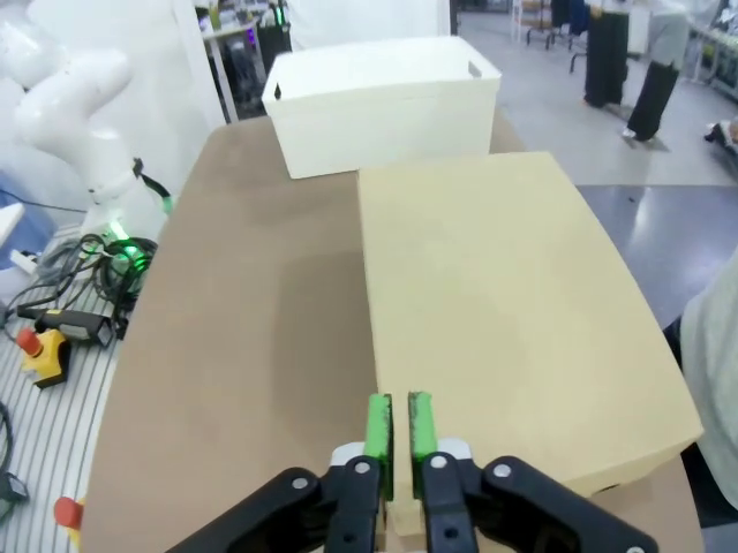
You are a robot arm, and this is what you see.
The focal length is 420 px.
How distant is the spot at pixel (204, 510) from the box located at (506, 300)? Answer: Close to 11.7 in.
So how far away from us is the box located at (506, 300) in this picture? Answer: Maybe 10.7 in.
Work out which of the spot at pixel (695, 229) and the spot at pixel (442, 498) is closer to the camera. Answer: The spot at pixel (442, 498) is nearer the lens.
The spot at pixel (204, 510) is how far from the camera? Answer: Roughly 12.3 in.
